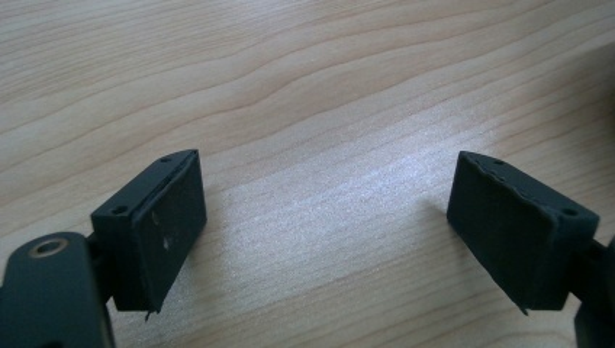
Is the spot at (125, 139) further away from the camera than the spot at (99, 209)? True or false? True.
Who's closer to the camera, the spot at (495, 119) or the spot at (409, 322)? The spot at (409, 322).
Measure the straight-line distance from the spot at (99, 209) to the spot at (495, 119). 132 millimetres.
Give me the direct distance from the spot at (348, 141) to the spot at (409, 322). 63 millimetres.
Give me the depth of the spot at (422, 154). 115 millimetres.
